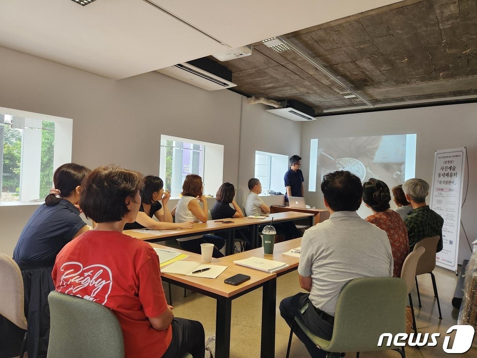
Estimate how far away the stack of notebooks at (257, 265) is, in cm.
191.9
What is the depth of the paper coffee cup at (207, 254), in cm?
194.7
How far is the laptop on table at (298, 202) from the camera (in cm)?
579.3
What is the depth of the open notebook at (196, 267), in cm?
179.1
